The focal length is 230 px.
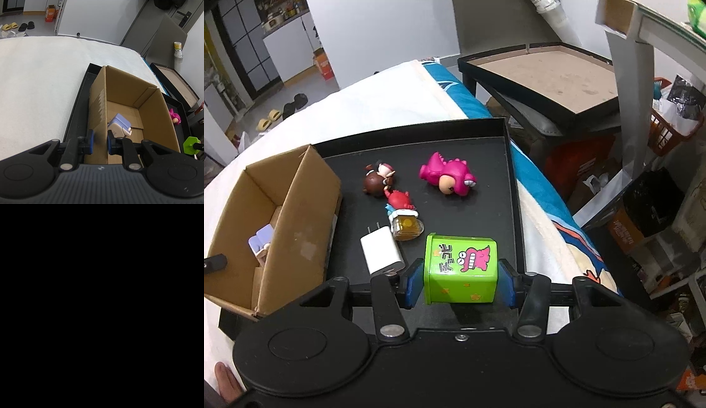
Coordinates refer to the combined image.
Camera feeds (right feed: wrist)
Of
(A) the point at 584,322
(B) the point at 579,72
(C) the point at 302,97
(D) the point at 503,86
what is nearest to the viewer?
(A) the point at 584,322

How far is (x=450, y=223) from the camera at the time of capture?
0.868 ft

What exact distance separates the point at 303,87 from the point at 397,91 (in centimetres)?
211.7

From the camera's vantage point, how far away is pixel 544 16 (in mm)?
535

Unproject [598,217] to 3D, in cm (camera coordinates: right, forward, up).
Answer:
(36.2, 54.7, -2.9)

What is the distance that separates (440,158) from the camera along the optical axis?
283mm

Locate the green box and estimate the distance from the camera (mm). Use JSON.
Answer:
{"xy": [461, 270], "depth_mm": 126}

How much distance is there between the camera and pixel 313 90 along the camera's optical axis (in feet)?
5.23

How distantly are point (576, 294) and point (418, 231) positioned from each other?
0.20 metres

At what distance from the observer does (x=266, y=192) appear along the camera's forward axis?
0.28 meters

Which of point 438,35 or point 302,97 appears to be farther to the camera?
point 302,97

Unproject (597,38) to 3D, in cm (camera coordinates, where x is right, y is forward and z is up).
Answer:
(43.1, 50.4, 53.7)

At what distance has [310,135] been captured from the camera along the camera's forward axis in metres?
0.42

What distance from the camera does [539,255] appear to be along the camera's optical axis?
226 millimetres

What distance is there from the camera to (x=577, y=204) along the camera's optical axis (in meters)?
0.60

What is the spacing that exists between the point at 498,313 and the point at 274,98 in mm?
2930

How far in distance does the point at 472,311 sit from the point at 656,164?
64.8cm

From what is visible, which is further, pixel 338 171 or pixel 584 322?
pixel 338 171
